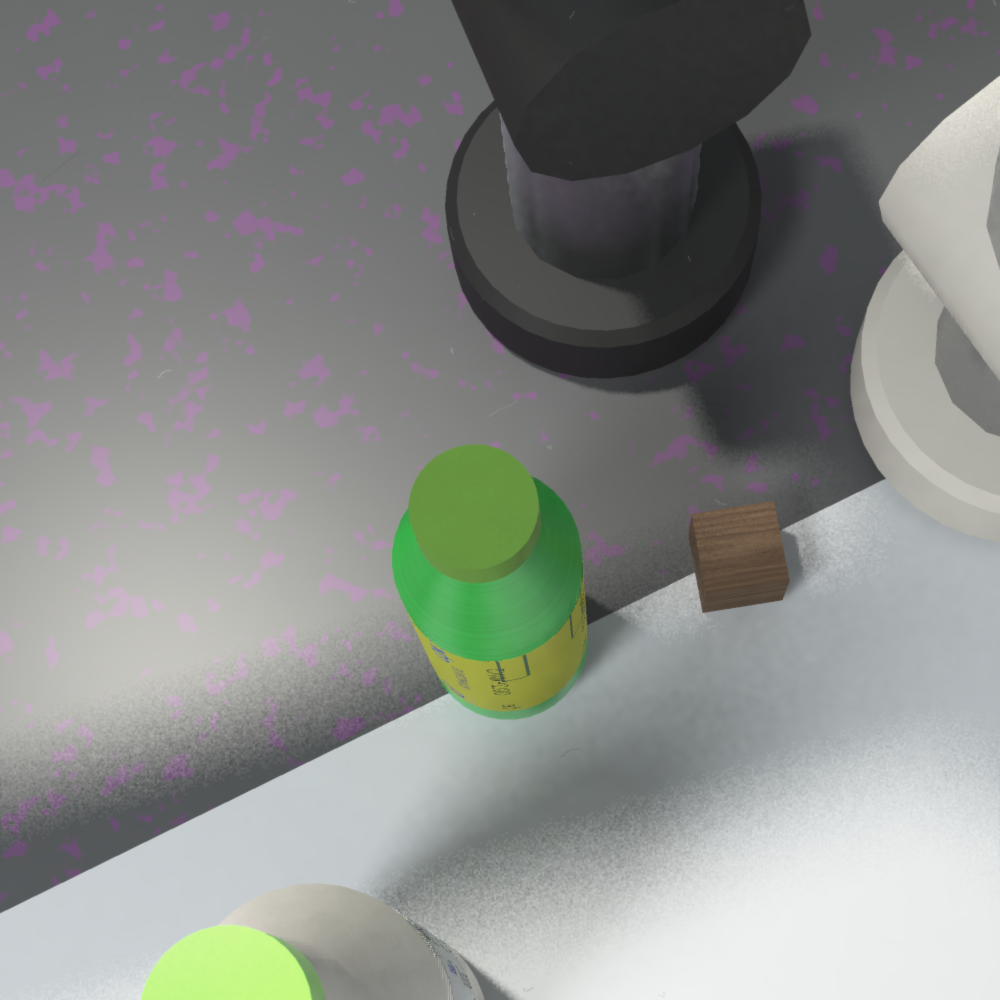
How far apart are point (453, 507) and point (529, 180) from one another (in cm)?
12.9

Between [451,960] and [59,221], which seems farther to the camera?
[59,221]

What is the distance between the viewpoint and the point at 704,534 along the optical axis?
0.550 m

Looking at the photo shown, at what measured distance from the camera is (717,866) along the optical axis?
1.793ft

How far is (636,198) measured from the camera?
1.688ft

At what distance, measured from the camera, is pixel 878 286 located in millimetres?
561

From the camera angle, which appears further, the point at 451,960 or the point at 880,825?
the point at 880,825

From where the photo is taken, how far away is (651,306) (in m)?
0.560

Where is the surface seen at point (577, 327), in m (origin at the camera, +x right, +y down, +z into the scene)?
(0.023, -0.052, 0.560)

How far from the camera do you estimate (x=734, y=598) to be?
0.556 m

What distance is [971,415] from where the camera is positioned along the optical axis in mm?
542

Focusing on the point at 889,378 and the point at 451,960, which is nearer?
the point at 451,960

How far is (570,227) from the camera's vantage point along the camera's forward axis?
0.531 metres

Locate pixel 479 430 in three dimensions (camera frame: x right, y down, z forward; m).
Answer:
(-0.006, -0.022, 0.590)

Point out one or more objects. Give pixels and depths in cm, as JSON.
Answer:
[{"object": "block", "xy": [738, 556], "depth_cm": 54.7}]

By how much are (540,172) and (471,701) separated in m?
0.168

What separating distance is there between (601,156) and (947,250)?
0.092m

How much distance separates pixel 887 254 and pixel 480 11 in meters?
0.217
